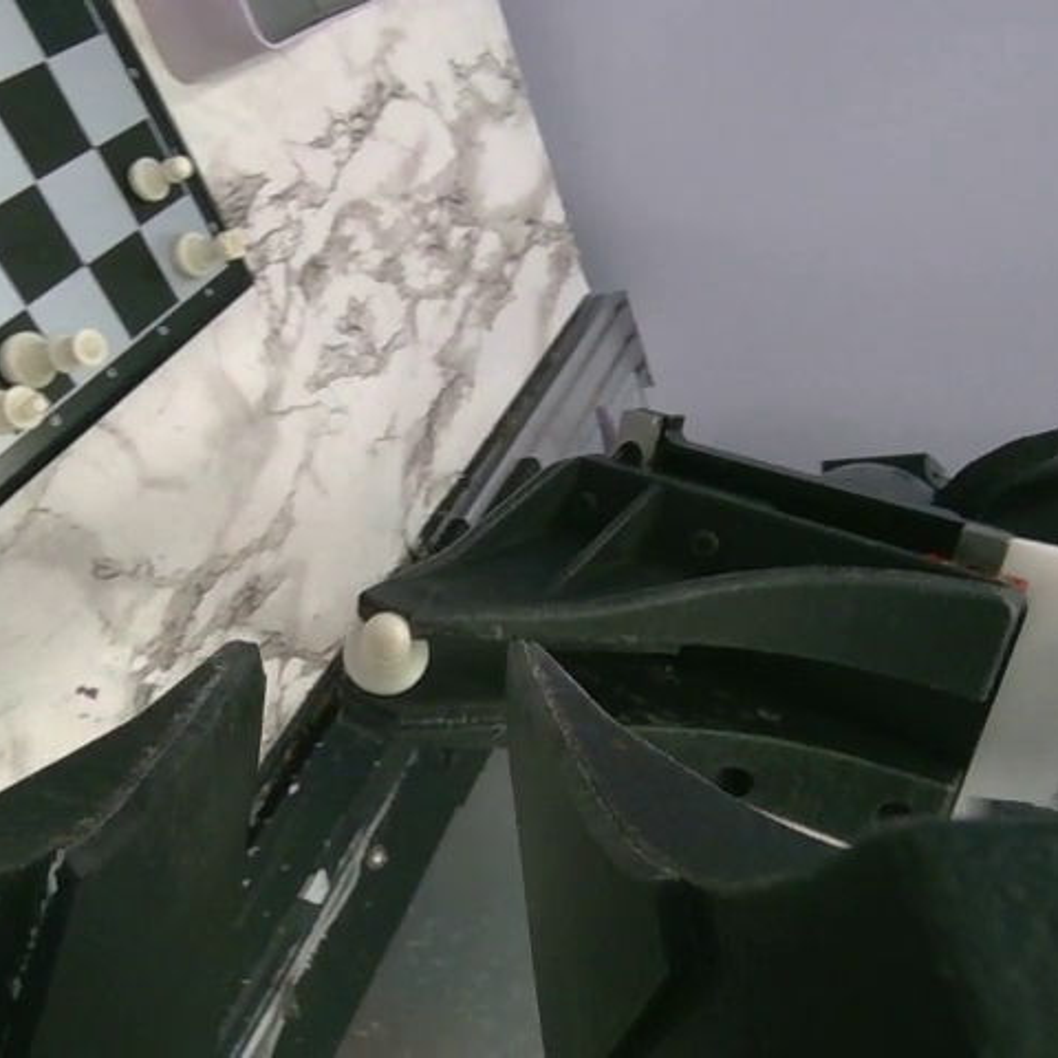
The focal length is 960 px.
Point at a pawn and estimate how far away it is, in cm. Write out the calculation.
Position in the image: (384, 653)
Edges: (353, 627), (414, 684)
Apparent size = √((414 - 353)² + (684 - 627)²) = 83 px
Actual size ≈ 1.6 cm
Distance = focal length × actual size / apparent size = 960 × 1.6 / 83 = 18.5 cm
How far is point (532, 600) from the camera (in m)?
0.18
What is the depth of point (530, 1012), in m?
0.62
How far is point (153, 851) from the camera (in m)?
0.08
